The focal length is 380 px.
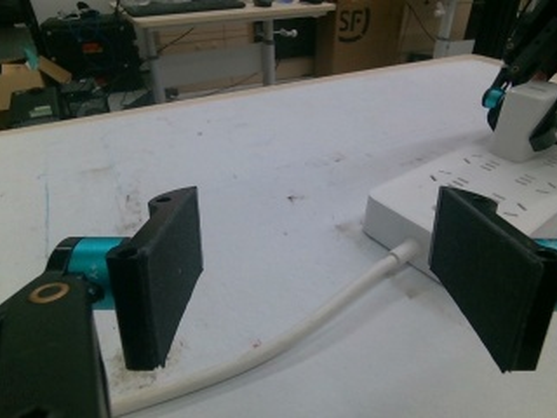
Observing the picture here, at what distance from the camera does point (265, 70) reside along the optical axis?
1979 mm

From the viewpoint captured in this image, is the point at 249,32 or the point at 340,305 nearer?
the point at 340,305

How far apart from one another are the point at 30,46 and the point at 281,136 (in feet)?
9.79

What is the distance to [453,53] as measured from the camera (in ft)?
7.14

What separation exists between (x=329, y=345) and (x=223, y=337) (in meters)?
0.05

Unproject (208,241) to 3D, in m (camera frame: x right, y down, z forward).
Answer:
(-0.047, 0.021, 0.250)

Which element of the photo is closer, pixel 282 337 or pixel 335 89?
pixel 282 337

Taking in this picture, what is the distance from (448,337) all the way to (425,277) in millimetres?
41

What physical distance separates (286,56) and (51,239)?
276.0 centimetres

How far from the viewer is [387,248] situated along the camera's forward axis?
0.24m

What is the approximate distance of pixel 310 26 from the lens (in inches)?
107.08

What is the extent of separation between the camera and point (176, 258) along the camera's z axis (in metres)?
0.09

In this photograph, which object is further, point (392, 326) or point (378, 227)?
point (378, 227)

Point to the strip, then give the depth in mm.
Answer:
[516,187], 245 mm

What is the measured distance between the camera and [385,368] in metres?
0.17

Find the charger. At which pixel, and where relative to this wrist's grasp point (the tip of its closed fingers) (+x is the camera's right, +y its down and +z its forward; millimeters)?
[523, 121], offset (161, -68, 149)

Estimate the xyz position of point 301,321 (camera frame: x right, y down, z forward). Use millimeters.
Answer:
(12, 55, 186)

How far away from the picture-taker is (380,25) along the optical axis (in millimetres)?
2625

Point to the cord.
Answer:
(298,326)

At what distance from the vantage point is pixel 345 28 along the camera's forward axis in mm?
2532
